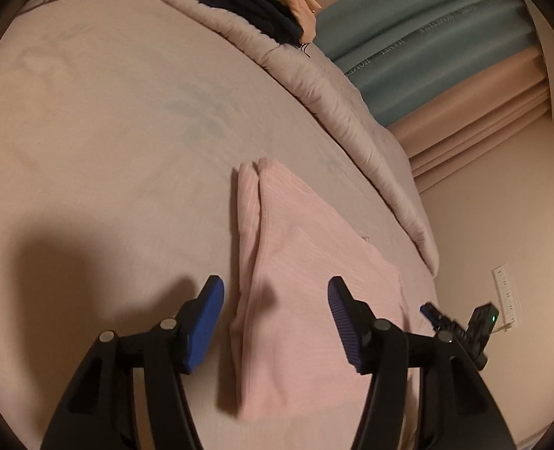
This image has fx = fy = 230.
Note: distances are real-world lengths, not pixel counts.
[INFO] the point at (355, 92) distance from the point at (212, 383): 1302 millimetres
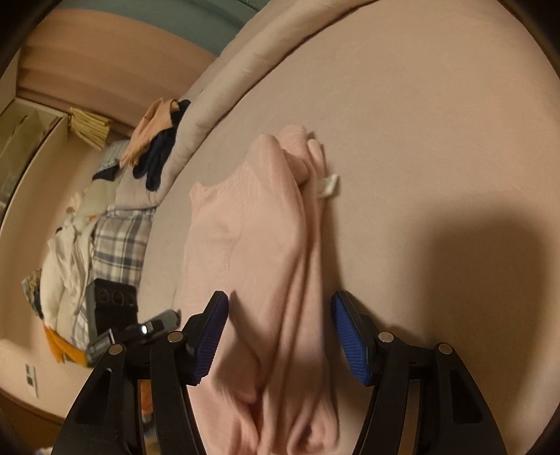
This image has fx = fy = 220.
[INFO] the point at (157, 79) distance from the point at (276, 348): 1378 millimetres
